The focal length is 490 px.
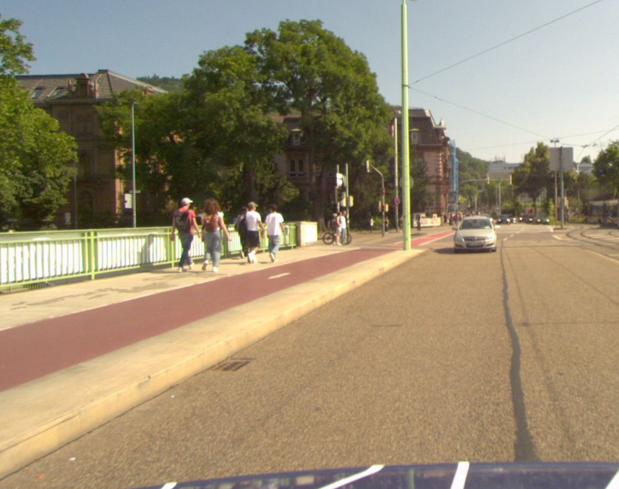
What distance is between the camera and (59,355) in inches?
258

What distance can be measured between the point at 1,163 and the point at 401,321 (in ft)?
126

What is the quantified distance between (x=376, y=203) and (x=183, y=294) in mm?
42115

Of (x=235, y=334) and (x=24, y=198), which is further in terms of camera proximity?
(x=24, y=198)

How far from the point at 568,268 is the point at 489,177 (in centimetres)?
4846

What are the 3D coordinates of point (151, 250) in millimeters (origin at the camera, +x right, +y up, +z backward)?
(-3481, -115, -13640)

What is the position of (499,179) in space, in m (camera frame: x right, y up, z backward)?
(23.44, 8.10, -56.80)

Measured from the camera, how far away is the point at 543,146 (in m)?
70.1

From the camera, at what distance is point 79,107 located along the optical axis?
68641mm

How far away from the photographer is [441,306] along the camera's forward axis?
8.70 metres

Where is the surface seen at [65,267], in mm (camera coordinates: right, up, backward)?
(-4383, -393, -11497)

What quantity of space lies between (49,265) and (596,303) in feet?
33.4

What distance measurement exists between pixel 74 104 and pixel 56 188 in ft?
51.5

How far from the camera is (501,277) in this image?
11.6m

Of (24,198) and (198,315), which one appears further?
(24,198)

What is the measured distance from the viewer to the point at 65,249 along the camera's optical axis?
1147 cm

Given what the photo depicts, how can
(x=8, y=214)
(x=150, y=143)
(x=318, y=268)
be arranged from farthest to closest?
(x=8, y=214) > (x=150, y=143) > (x=318, y=268)

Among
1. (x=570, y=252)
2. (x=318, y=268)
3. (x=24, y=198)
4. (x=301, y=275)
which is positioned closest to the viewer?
(x=301, y=275)

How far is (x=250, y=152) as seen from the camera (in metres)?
45.1

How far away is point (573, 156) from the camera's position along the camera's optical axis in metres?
42.3

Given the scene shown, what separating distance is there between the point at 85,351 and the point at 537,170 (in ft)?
245

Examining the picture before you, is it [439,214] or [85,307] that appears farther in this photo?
[439,214]

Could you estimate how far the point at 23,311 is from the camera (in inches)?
374
